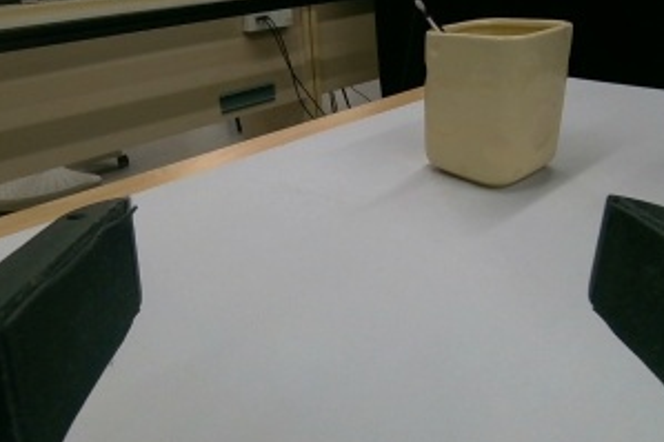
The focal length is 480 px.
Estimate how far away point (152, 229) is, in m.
0.343
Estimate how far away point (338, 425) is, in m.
0.187
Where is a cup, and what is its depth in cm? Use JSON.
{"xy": [496, 58], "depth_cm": 31.2}
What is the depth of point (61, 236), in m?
0.078
